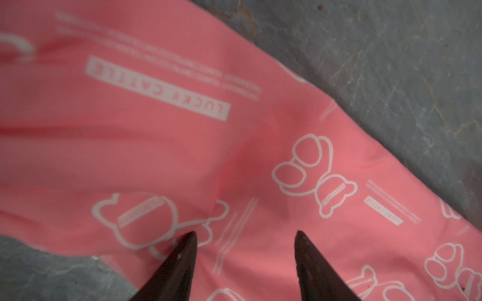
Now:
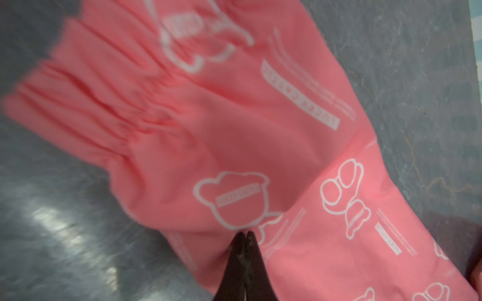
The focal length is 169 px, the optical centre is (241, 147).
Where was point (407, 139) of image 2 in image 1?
[424, 78]
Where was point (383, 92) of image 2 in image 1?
[387, 25]
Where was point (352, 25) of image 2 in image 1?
out of view
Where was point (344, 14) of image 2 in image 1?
out of view
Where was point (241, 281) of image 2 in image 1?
on the gripper
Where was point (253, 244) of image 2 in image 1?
on the gripper
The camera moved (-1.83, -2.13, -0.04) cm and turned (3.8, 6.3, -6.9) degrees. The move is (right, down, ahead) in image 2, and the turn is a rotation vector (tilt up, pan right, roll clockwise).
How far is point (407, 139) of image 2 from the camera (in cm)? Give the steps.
Match in image 1: (424, 78)
Lens distortion: small, but non-square pixels can throw off triangulation
Depth by eye ≈ 17.6 cm
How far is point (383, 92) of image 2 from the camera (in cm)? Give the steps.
Match in image 1: (387, 25)
Lens distortion: small, but non-square pixels can throw off triangulation
Depth by eye ≈ 15.3 cm
